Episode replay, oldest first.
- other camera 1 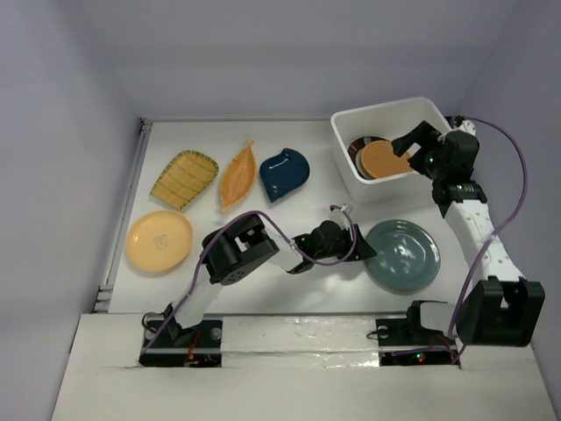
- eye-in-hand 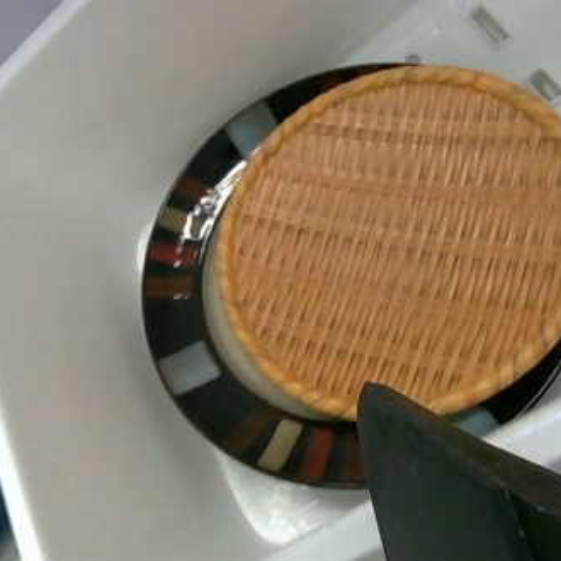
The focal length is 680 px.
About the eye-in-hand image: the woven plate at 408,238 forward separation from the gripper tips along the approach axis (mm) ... 148
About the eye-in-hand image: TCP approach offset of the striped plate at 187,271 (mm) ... 180
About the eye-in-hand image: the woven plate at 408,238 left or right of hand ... right
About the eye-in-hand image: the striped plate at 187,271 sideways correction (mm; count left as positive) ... -5
